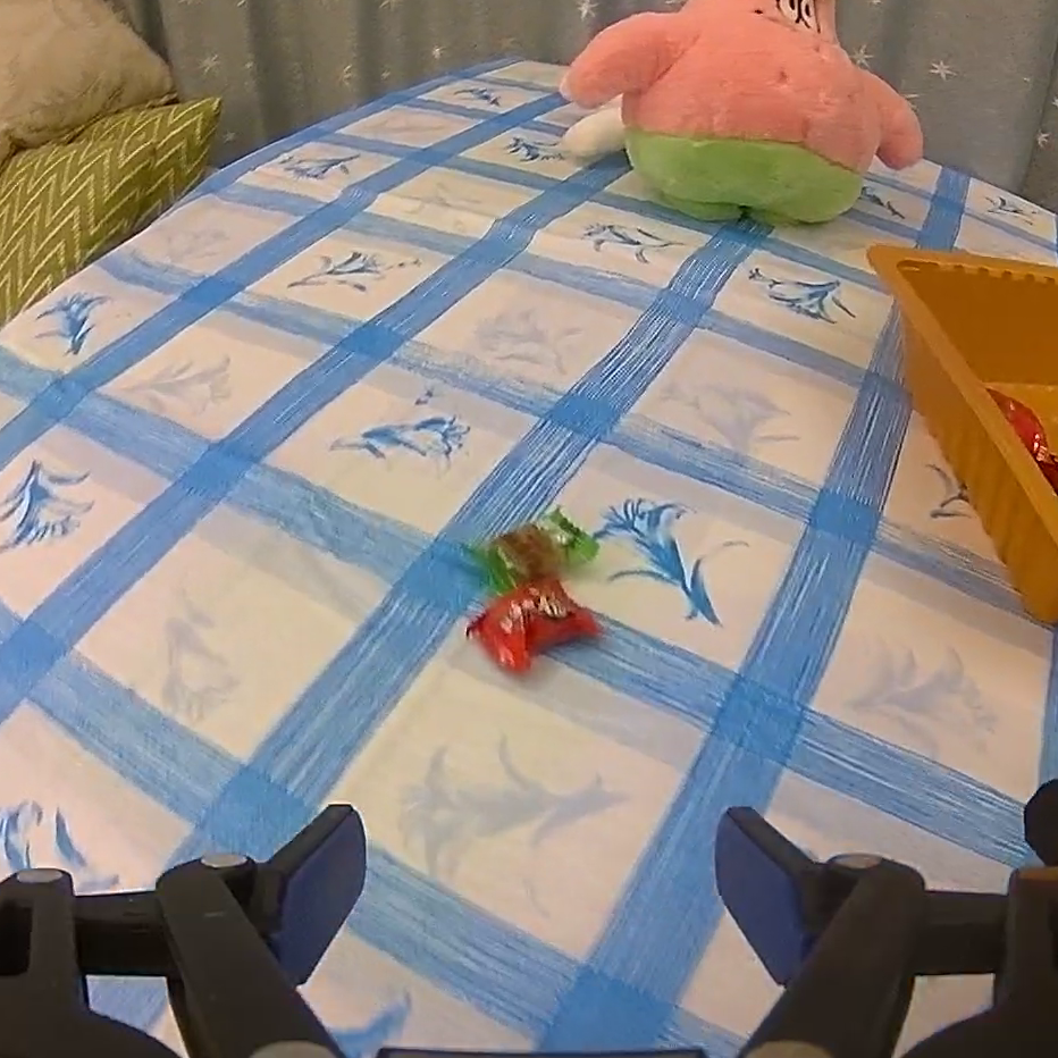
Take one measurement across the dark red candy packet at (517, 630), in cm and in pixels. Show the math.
Actual span ≈ 3.4 cm
Opposite edges: (483, 648), (576, 602)
Span in pixels = √((576 - 483)² + (648 - 602)²) = 104 px
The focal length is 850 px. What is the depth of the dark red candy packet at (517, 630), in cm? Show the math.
Depth = focal length · actual span / span in pixels = 850 · 3.4 / 104 = 27.8 cm
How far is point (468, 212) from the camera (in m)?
0.490
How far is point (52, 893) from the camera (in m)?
0.082
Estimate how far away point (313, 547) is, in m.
0.311
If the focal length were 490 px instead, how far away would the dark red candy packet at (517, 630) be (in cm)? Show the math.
Depth = focal length · actual span / span in pixels = 490 · 3.4 / 104 = 16.0 cm
